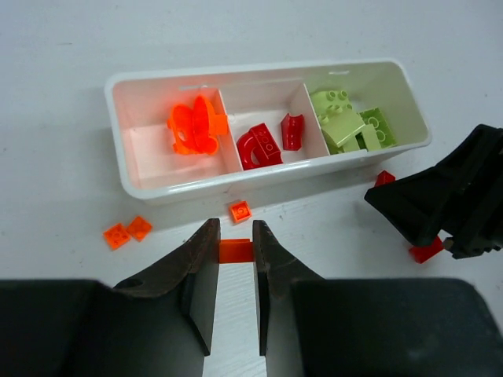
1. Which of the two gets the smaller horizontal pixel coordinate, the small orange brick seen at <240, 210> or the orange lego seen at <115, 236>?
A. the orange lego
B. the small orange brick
A. the orange lego
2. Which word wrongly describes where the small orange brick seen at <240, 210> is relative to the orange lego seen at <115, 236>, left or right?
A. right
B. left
B. left
